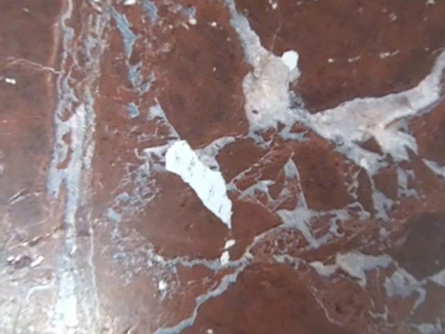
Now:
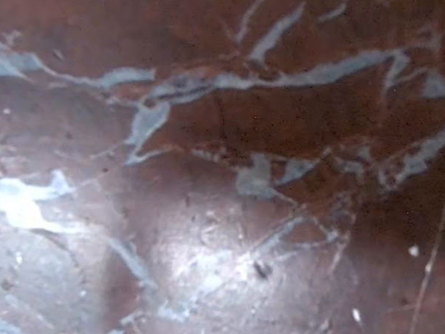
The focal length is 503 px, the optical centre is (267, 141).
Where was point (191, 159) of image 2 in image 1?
out of view
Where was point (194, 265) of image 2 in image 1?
out of view
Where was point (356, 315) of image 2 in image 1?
out of view
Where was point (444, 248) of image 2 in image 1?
out of view
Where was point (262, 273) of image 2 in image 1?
out of view
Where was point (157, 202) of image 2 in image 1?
out of view
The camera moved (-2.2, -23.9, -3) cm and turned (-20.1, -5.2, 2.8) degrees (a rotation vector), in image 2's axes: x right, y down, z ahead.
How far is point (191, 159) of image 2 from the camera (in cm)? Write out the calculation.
Same point in image 1: out of view, so can't triangulate
Depth by eye ≈ 9.7 cm
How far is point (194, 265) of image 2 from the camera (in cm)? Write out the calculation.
Same point in image 1: out of view, so can't triangulate
Depth by eye ≈ 10.5 cm
